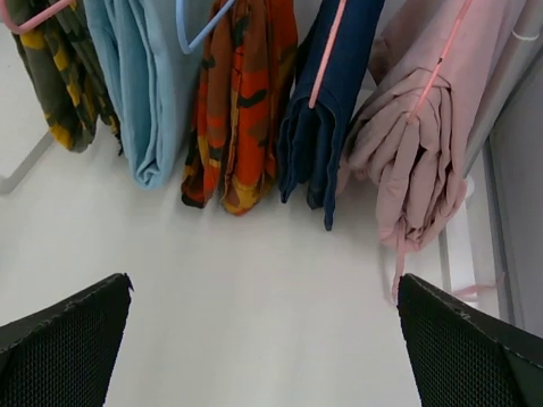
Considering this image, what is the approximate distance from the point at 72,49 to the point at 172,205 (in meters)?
0.21

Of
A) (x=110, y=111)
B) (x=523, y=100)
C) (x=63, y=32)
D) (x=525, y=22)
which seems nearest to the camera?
(x=525, y=22)

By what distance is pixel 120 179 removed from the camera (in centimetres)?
59.3

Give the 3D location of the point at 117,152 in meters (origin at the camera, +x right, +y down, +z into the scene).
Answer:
(-0.213, -0.070, 0.618)

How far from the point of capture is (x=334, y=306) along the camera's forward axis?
512mm

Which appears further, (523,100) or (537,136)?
(523,100)

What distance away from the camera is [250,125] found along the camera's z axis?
42.7 centimetres

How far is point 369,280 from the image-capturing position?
1.752 feet

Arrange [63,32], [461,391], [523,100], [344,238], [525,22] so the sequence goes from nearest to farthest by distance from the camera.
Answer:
1. [461,391]
2. [525,22]
3. [63,32]
4. [344,238]
5. [523,100]

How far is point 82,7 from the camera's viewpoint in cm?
39.9

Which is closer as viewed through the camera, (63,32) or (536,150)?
(63,32)

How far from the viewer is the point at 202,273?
523 millimetres

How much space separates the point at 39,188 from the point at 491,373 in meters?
0.60

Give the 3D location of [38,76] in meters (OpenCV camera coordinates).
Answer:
(-0.233, -0.126, 0.446)

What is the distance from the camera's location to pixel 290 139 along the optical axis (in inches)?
16.09

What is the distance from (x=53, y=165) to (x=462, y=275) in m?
0.54

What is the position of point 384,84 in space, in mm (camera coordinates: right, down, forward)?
(97, -102, 386)

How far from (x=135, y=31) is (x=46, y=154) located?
0.31 m

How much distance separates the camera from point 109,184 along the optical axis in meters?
0.59

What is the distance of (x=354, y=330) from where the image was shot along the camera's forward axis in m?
0.50

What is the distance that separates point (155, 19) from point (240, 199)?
0.757 feet

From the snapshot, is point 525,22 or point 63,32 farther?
point 63,32

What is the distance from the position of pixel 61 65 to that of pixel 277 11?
22.6cm
